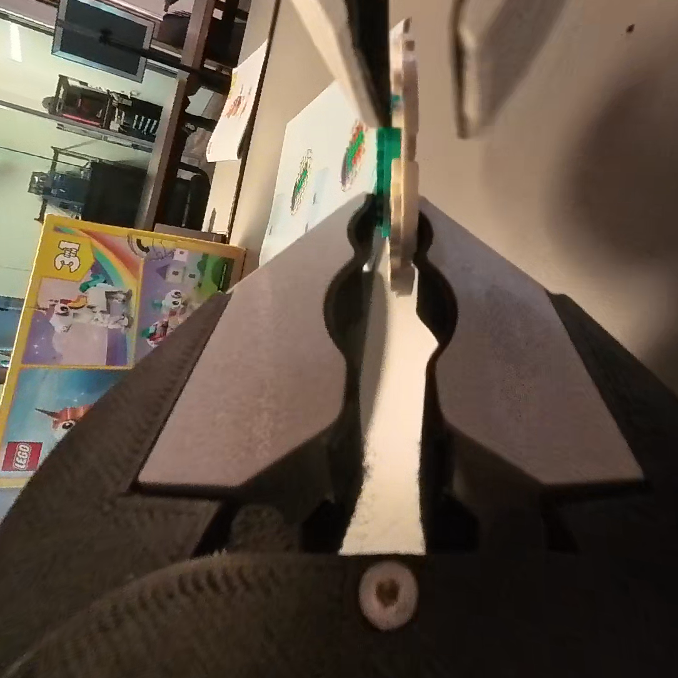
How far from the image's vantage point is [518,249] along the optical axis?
143 millimetres

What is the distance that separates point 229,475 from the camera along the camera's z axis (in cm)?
7.1

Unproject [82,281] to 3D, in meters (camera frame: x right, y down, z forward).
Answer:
(-0.182, -0.048, 0.389)

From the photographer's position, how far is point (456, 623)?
5.3cm

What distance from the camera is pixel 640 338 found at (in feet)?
0.352

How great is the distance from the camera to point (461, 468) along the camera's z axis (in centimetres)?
7.3

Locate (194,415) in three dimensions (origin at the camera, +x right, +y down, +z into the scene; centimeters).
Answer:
(-2.0, 1.0, 7.9)

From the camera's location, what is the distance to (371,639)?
0.173ft

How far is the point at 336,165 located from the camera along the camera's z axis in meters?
0.274

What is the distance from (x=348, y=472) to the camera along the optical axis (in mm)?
221

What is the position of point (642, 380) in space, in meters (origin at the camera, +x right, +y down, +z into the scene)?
(0.048, 0.006, 0.076)

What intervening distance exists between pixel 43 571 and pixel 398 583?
0.039 meters

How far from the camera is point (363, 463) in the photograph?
21.4 centimetres
